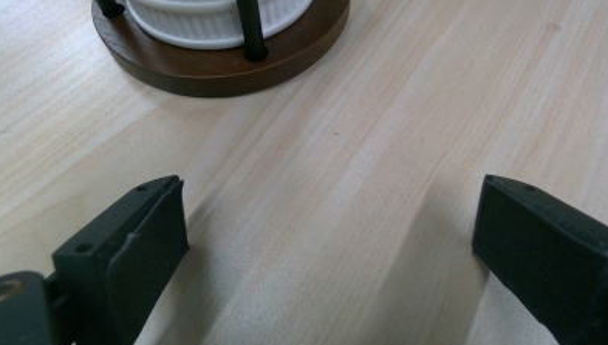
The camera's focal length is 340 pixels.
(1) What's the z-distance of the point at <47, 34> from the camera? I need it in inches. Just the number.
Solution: 6
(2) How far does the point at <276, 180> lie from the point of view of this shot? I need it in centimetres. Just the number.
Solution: 11
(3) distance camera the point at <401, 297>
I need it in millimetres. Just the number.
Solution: 95
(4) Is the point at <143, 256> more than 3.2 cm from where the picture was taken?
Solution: Yes.
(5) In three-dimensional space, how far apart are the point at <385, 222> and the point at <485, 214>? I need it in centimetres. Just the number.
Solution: 3
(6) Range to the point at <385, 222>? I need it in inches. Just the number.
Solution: 4
